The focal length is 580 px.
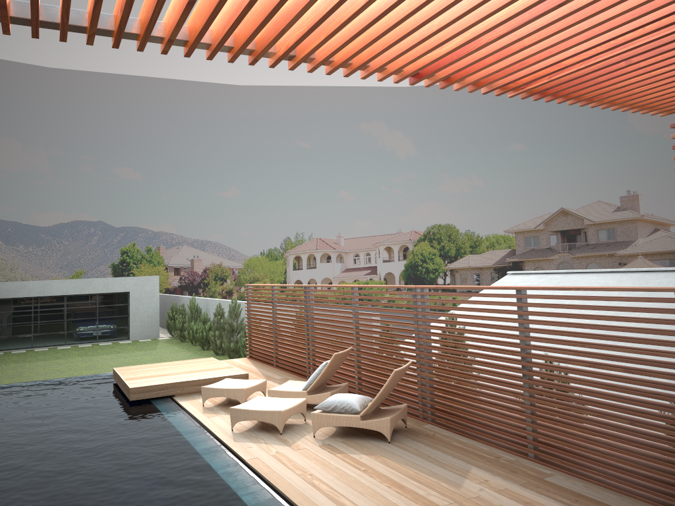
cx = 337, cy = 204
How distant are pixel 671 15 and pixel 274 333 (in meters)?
10.7

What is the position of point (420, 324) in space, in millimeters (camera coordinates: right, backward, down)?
(1108, -7739, 1600)

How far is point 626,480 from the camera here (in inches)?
195

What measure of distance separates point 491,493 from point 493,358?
156 centimetres

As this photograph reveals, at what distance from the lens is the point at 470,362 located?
6701mm

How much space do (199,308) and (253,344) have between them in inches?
385

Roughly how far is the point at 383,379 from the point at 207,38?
6.79 m

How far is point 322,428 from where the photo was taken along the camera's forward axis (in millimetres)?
7401

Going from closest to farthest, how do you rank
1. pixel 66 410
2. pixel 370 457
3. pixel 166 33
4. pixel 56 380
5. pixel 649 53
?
pixel 166 33
pixel 649 53
pixel 370 457
pixel 66 410
pixel 56 380

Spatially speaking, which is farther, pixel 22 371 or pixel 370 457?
pixel 22 371

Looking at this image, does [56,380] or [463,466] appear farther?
[56,380]

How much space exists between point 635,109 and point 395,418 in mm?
4353

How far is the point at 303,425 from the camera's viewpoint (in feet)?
24.9

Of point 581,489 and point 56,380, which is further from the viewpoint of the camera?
point 56,380

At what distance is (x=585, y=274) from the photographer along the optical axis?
15.7m

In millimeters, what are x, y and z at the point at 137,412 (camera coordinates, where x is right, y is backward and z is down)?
(-3004, -8748, 3135)

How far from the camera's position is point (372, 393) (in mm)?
8866

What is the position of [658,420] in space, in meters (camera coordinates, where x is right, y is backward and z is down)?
(2.57, -4.66, 1.73)

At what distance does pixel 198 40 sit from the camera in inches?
106

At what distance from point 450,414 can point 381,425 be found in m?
0.92

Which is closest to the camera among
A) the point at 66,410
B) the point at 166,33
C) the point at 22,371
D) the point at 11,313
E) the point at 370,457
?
the point at 166,33

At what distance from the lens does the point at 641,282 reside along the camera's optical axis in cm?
1365

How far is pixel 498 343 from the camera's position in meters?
6.29
